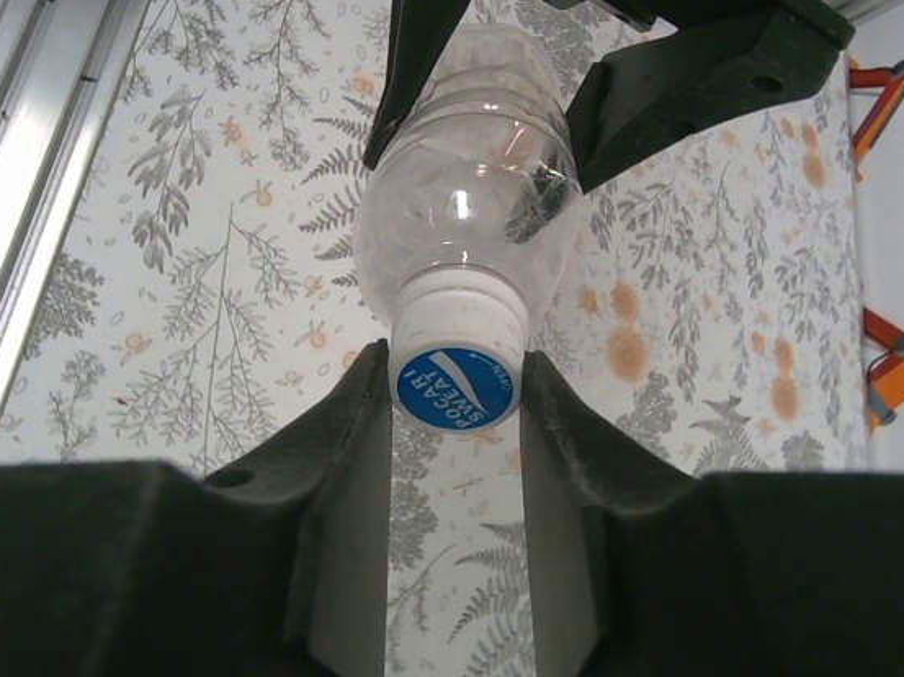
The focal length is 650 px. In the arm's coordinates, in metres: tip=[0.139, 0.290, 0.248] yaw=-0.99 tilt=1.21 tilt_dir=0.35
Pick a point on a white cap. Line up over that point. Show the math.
White cap: pixel (455, 331)
Spot straight below the gripper: (237, 419)
Error right in the image ≈ -0.012 m (measured in the arm's xy plane; from this camera angle, the point appears right of the landing spot)
Error up in the image ≈ 0.003 m
Image right, in the arm's axes = (cos(yaw), sin(yaw)) = (cos(-0.99), sin(-0.99)) = (0.549, -0.836)
Image up, in the arm's axes = (-sin(yaw), cos(yaw)) = (0.836, 0.549)
Move = error right × image right + error up × image up = -0.012 × (0.549, -0.836) + 0.003 × (0.836, 0.549) = (-0.004, 0.012) m
Goal = tip + move = (0.139, 0.290) + (-0.004, 0.012) = (0.135, 0.302) m
Length of the move = √((-0.004)² + 0.012²) = 0.013 m
Lined up before the move (within 0.02 m)? 0.013 < 0.02, so yes
